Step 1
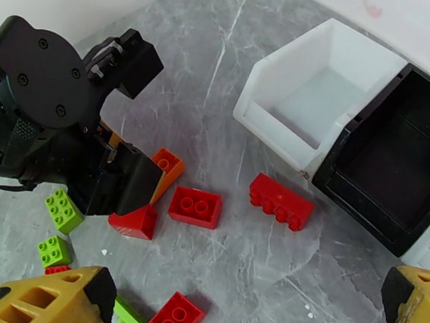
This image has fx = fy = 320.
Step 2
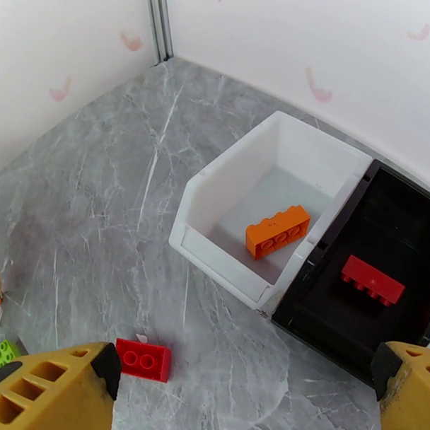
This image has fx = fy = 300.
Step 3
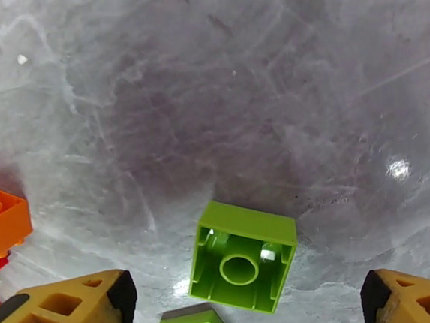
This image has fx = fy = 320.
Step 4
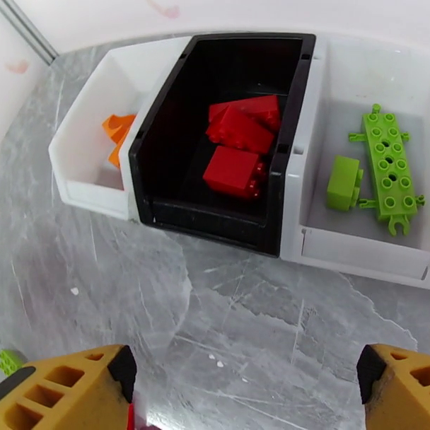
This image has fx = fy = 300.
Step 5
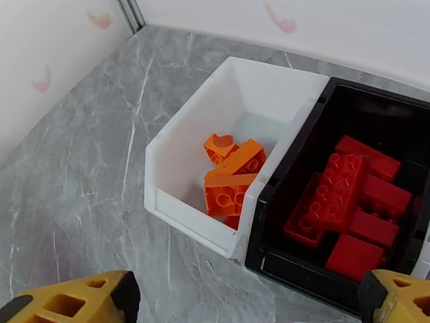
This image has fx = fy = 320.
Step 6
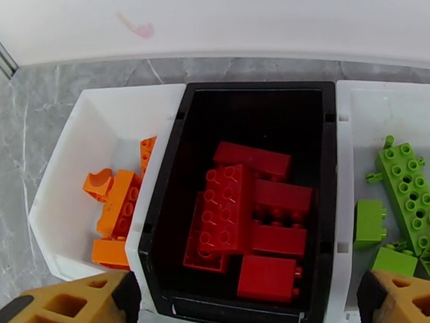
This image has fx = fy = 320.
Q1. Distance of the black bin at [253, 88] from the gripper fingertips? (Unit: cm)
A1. 17.2

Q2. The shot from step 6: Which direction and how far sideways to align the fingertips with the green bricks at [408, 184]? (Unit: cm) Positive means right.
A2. 12.8

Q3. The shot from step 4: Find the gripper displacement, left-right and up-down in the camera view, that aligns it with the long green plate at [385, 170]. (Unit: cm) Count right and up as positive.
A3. (11.0, 2.0)

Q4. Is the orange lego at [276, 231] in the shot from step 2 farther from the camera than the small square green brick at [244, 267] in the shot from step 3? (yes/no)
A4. Yes

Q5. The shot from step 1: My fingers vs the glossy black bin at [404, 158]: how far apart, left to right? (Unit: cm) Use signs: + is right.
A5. 18.9

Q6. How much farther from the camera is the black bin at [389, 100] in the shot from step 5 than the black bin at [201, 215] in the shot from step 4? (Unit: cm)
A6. 3.9

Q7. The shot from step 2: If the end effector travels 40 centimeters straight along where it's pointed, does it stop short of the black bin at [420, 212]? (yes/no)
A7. No

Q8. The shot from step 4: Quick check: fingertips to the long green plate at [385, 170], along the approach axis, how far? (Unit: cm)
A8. 14.8

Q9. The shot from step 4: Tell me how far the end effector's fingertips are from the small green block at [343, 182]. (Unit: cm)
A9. 15.7

